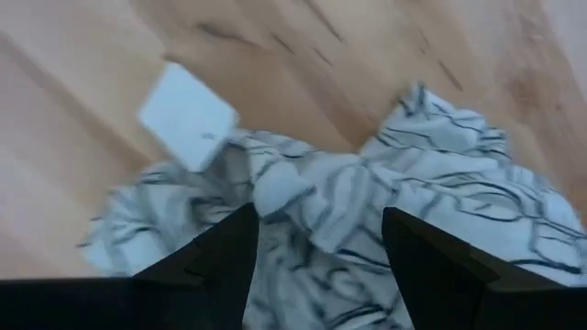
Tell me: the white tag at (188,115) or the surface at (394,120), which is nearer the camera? the white tag at (188,115)
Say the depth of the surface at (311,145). 16.7 cm
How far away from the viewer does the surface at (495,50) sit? 17.1 cm
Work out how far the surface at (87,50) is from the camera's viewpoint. 13.9 cm
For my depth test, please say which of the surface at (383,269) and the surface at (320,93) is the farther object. the surface at (320,93)
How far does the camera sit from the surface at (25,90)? 13.9 cm
